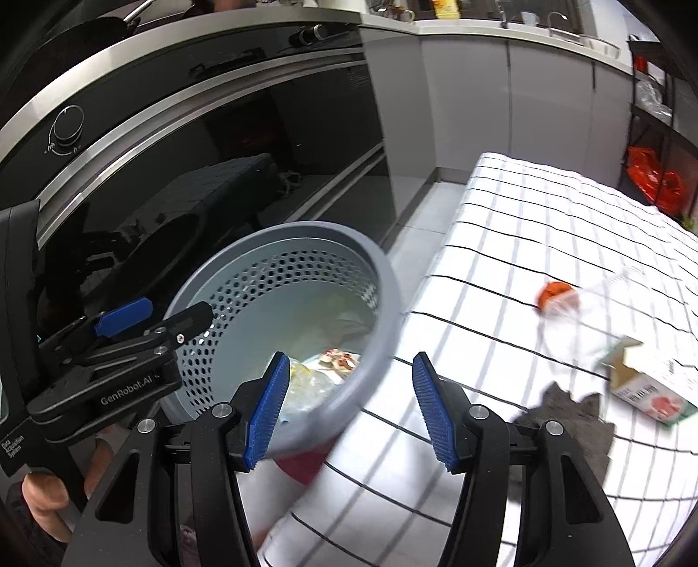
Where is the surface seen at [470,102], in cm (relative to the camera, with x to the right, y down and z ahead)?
(49.6, -80.4, 80.4)

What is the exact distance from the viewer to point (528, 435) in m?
0.07

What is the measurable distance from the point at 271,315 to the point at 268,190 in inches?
8.47

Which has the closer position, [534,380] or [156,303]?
[534,380]

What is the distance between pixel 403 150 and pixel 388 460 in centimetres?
90.6

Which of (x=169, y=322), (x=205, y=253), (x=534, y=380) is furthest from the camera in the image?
(x=205, y=253)

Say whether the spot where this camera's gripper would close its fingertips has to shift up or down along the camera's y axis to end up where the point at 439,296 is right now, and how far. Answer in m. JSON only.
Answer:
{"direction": "up", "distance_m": 0.038}

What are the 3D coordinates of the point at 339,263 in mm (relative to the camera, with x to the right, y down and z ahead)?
(-13, -42, 324)

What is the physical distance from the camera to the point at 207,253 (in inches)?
14.56

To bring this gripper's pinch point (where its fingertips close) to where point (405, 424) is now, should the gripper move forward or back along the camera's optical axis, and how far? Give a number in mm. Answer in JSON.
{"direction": "forward", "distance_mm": 38}

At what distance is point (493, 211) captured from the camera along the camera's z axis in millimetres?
298

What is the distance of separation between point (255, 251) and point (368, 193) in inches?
18.29

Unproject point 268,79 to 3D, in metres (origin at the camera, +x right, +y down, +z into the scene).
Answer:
(-0.138, -0.372, 0.327)

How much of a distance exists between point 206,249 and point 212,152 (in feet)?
0.49

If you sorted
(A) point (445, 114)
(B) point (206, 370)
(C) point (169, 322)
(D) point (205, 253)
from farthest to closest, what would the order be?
(A) point (445, 114) > (D) point (205, 253) > (B) point (206, 370) > (C) point (169, 322)

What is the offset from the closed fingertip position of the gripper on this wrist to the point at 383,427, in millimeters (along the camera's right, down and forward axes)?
(22, 53, 40)

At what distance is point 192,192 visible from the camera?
31.0 centimetres

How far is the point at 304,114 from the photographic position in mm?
423

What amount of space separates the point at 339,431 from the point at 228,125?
417 millimetres

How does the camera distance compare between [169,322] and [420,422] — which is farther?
[420,422]

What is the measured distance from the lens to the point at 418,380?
0.359 feet

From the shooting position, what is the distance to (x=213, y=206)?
0.35 metres

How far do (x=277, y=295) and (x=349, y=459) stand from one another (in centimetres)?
27.7

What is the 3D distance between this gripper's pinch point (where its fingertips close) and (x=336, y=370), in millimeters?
321

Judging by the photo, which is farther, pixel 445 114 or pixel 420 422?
pixel 445 114

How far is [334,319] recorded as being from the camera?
0.42m

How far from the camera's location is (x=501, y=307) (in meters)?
0.21
